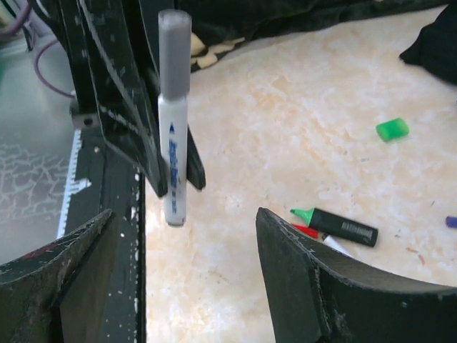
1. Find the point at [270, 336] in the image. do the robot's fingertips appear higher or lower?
Higher.
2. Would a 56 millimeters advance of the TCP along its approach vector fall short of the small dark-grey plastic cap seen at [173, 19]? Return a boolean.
False
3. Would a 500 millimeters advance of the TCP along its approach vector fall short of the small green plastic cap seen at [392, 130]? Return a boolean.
False
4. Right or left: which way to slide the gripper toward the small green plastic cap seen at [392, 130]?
Right.
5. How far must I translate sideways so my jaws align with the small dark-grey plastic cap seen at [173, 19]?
Left by 4 millimeters.
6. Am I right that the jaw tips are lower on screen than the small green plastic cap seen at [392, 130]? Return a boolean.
True.
